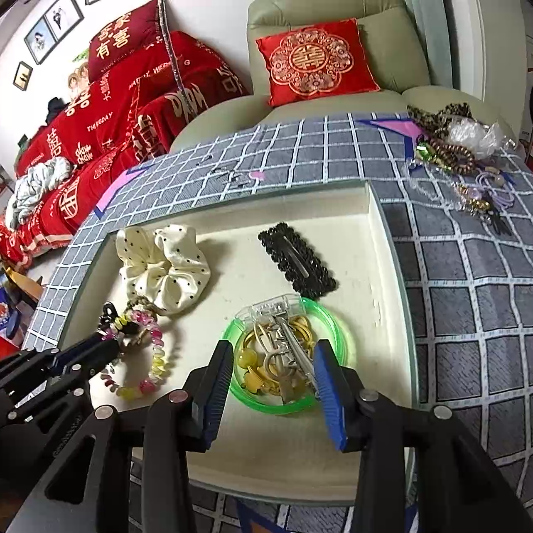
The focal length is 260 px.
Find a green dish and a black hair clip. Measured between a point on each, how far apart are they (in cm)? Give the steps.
Green dish: at (314, 310), depth: about 16.3 cm
Black hair clip: at (295, 259), depth: about 19.1 cm
Gap across the image: about 3.6 cm
Depth gap = 19.1 - 16.3 = 2.8 cm
Distance = sqrt(gap across the image^2 + depth gap^2) = sqrt(3.6^2 + 2.8^2) = 4.6 cm
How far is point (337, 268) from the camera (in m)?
0.186
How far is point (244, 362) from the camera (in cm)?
15.3
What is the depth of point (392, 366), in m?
0.135
